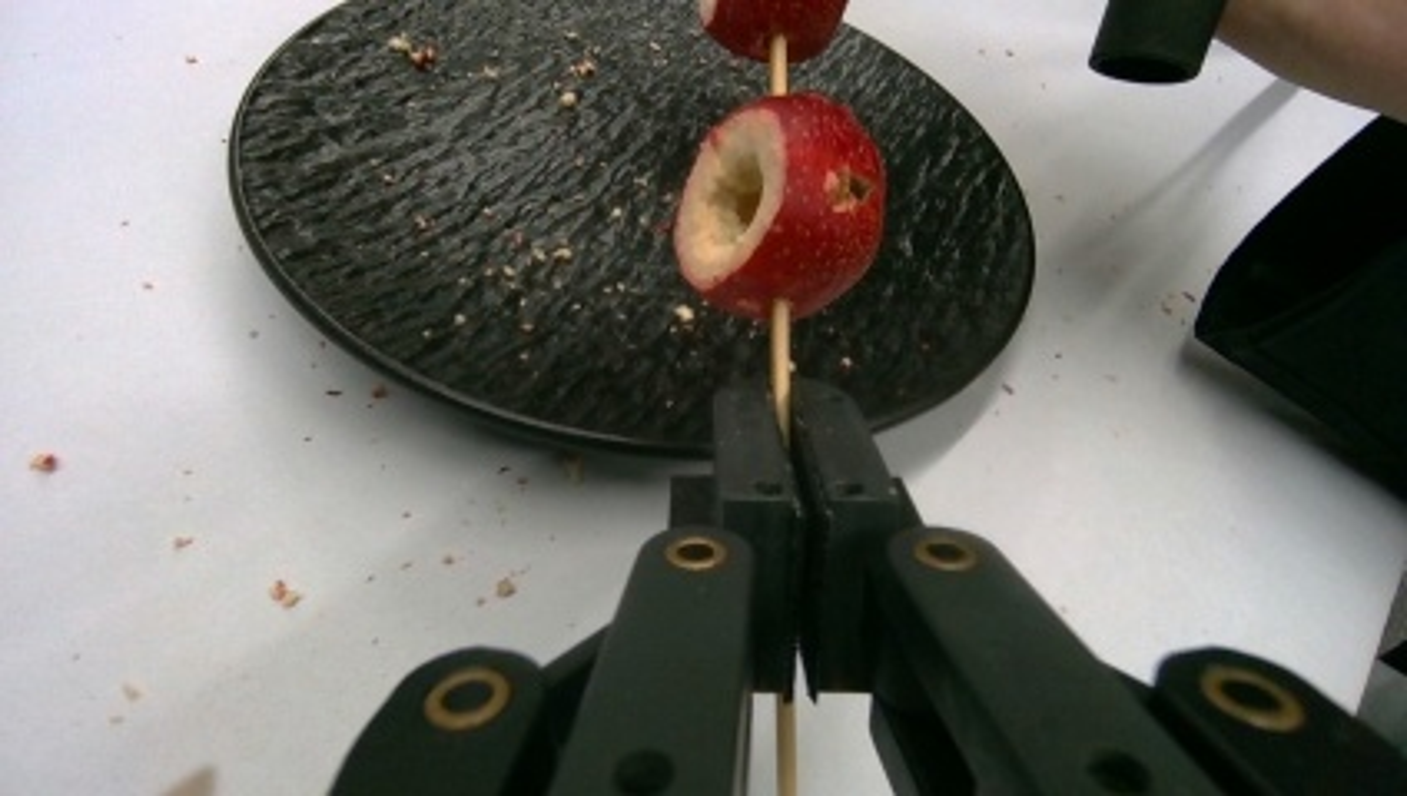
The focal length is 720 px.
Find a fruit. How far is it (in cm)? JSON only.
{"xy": [778, 223], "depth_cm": 8.7}
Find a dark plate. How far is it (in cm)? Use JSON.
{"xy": [456, 207], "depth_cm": 18.1}
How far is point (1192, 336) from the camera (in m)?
0.219
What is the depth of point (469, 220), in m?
0.178
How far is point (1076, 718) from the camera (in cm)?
5.0
